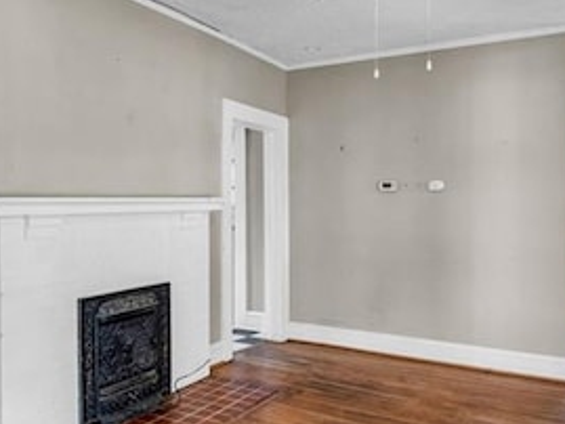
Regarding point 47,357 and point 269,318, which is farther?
point 269,318

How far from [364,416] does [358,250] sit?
6.39 feet

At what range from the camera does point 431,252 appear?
5163 millimetres

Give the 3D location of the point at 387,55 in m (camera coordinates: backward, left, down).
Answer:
(-5.30, -0.90, -1.39)

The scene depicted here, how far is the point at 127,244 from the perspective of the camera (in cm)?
358

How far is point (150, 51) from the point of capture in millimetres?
3921

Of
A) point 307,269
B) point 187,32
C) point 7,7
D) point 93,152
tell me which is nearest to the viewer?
point 7,7

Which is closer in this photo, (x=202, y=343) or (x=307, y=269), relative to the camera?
(x=202, y=343)

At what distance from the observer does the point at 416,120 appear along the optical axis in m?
5.23

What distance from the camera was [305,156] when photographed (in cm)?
572

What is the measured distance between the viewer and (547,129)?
4.72 m

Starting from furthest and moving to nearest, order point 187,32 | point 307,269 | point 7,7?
1. point 307,269
2. point 187,32
3. point 7,7

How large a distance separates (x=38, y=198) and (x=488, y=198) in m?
3.53

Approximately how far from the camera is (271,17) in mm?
4273

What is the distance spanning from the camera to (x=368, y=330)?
5.40 m

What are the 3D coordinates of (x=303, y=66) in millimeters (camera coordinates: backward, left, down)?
(-5673, -176, -1405)

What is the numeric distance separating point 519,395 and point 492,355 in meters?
0.63

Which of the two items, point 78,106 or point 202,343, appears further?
point 202,343

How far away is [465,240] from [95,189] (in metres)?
3.08

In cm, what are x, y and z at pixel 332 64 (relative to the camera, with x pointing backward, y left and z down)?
(-557, -45, -139)

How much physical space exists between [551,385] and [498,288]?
2.58ft

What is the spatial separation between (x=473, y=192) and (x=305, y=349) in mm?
1996

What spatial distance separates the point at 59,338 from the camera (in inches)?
122
